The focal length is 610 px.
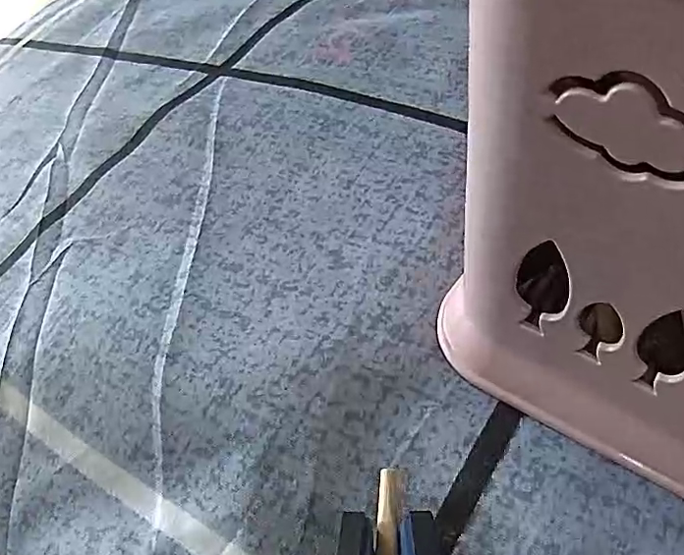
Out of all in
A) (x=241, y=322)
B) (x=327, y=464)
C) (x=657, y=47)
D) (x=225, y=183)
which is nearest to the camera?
(x=657, y=47)

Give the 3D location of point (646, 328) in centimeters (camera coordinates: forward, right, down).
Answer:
(10.5, 5.8, 0.8)

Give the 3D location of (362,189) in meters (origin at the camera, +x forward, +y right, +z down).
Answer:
(0.189, 0.006, -0.028)

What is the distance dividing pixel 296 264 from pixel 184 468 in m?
0.065

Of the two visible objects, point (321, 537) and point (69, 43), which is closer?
point (321, 537)

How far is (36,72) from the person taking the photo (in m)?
0.283

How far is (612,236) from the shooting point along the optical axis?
9.5 cm

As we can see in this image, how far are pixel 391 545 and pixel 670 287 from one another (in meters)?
0.072

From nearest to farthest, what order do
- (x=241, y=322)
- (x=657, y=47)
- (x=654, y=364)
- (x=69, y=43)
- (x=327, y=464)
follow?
(x=657, y=47) < (x=654, y=364) < (x=327, y=464) < (x=241, y=322) < (x=69, y=43)

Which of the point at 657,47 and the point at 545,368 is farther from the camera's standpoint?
the point at 545,368

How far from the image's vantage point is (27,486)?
0.133 m

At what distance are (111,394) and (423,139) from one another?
128mm

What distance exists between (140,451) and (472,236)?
0.302ft

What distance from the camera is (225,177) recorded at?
7.89 inches

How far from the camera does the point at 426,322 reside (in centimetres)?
15.4

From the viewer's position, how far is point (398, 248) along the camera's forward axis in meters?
0.172

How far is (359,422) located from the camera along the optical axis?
13.6 centimetres

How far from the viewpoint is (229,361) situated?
15.0cm

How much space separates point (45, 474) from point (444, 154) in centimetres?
15.3

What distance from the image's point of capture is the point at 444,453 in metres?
0.129

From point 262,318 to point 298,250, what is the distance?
0.026 meters

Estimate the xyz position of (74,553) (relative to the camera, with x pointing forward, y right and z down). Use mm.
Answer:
(121, -64, 62)

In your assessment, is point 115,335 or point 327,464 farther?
point 115,335
